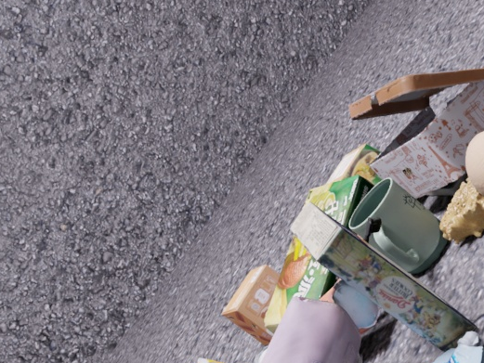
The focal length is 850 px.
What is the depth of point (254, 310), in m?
1.369
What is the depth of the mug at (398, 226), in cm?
107.0
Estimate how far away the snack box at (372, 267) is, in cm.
91.8
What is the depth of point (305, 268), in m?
1.196
